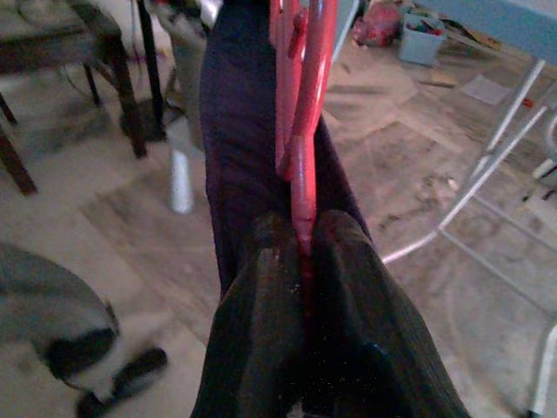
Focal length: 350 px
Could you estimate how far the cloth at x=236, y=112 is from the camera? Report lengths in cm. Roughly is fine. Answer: About 13 centimetres from the camera.
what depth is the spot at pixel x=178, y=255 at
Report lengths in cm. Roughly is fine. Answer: 97 centimetres, roughly.
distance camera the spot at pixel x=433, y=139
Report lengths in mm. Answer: Estimated at 1426 millimetres.
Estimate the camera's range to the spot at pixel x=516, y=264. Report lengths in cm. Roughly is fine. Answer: It's roughly 106 centimetres from the lens.
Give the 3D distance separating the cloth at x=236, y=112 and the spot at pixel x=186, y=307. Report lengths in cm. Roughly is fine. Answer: Approximately 83 centimetres.
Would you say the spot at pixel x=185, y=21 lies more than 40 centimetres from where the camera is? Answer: yes
